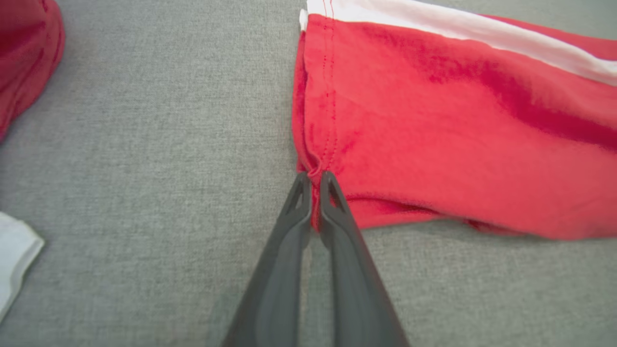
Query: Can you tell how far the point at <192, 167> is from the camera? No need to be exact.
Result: 11cm
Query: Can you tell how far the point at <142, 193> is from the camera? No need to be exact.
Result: 11cm
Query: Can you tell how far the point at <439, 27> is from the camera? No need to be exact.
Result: 16cm
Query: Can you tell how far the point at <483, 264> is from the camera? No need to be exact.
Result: 11cm
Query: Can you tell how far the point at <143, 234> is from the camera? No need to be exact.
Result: 10cm
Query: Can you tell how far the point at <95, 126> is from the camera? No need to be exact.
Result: 12cm
